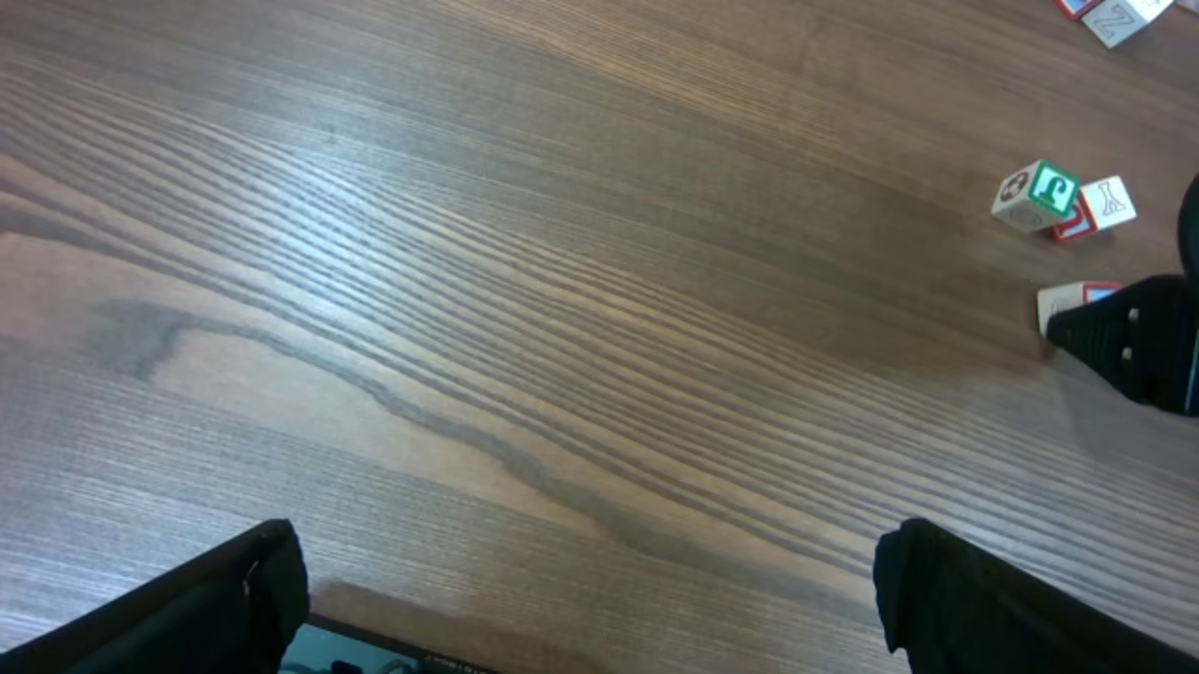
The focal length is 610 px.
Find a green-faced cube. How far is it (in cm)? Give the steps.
Position in the image: (1038, 190)
Opposite edges: (1005, 182), (1070, 214)
Size in the image = √((1070 - 1005)² + (214 - 182)²) = 72 px
Real size ≈ 4.2 cm
Depth = focal length × real size / size in the image = 610 × 4.2 / 72 = 35.6 cm
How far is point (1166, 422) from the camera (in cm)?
38.0
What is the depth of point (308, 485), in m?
0.319
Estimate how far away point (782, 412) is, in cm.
35.5
